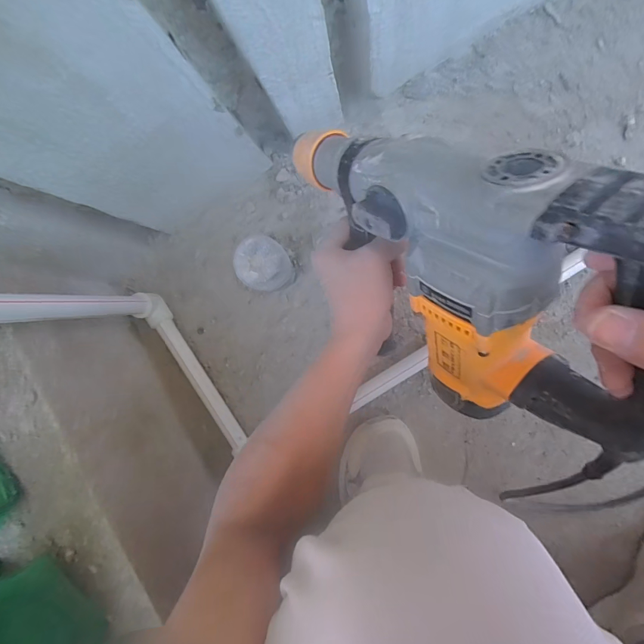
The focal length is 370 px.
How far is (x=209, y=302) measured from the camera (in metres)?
0.550

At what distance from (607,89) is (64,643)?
0.856 m

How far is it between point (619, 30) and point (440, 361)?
498mm

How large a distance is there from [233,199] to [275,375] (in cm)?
26.0

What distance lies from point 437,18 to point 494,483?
58.4 centimetres

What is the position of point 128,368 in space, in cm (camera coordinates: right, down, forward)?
(-26.0, 6.2, 49.3)

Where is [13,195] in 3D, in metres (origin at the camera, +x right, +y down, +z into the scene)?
(-0.293, -0.120, 0.349)

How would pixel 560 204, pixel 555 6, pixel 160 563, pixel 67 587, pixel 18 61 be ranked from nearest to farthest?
pixel 560 204, pixel 18 61, pixel 67 587, pixel 160 563, pixel 555 6

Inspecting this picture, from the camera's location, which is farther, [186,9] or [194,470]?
[194,470]

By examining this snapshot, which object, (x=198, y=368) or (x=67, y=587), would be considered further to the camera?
(x=198, y=368)

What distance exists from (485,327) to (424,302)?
0.184 ft

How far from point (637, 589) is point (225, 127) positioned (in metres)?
0.753

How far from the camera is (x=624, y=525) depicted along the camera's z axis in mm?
498

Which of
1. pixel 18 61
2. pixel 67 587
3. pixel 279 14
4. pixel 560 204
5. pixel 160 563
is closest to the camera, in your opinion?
pixel 560 204

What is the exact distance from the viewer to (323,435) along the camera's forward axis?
0.328 m

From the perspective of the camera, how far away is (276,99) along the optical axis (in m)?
0.382

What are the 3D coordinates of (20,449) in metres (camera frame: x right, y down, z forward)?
(-0.296, 0.125, 0.361)

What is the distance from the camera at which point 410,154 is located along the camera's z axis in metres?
0.258

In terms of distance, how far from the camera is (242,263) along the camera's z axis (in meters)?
0.437

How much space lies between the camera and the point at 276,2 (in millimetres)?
278

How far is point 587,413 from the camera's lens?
25.0 centimetres

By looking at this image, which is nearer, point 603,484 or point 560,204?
point 560,204

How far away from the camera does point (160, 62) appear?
0.270 m
